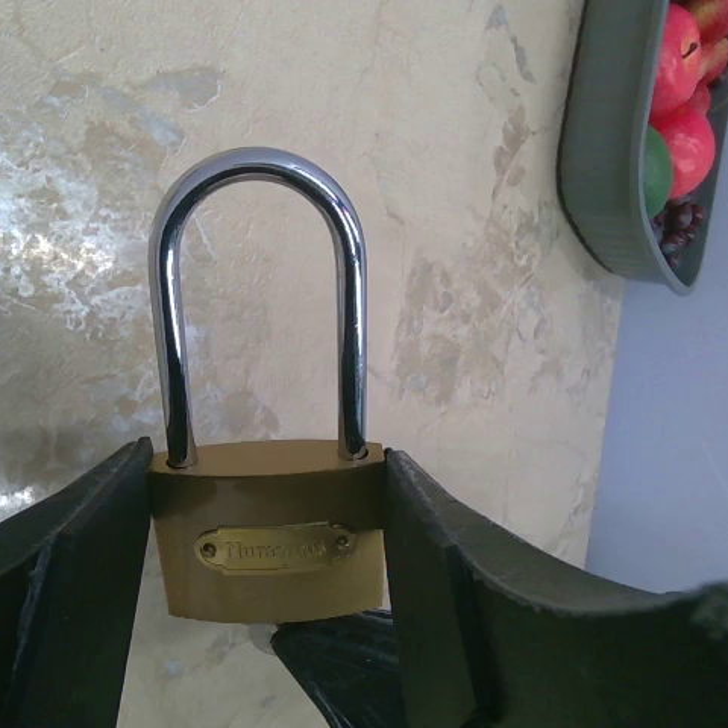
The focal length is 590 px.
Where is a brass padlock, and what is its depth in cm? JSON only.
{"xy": [267, 527], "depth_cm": 13.7}
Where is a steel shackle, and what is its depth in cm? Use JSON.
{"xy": [254, 163], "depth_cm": 12.6}
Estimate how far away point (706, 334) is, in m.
0.596
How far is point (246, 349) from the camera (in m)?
0.243
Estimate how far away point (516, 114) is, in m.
0.390
